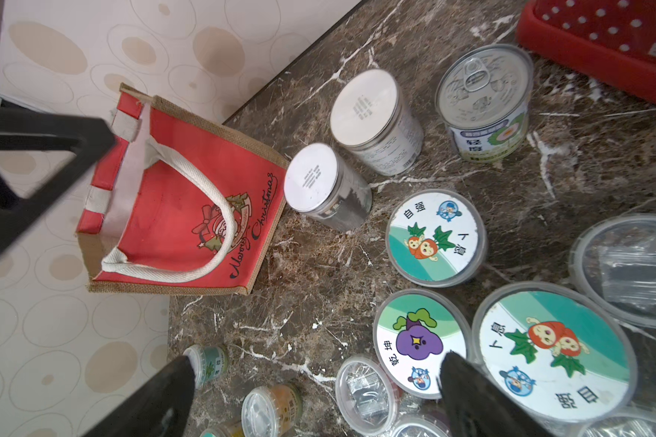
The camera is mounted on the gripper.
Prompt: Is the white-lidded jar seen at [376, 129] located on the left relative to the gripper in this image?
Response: no

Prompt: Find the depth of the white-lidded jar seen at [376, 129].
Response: 266 mm

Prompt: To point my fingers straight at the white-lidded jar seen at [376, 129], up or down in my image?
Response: up

